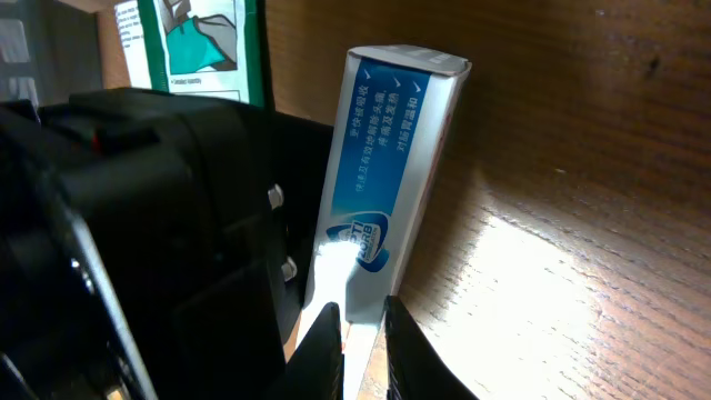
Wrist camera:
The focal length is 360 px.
**Question:** how far should the hand go to the side and up or down to be in front of the box at x=403, y=79
[A] 1.1 cm right; 6.2 cm up [B] 1.1 cm right; 6.2 cm down
**Answer:** [A] 1.1 cm right; 6.2 cm up

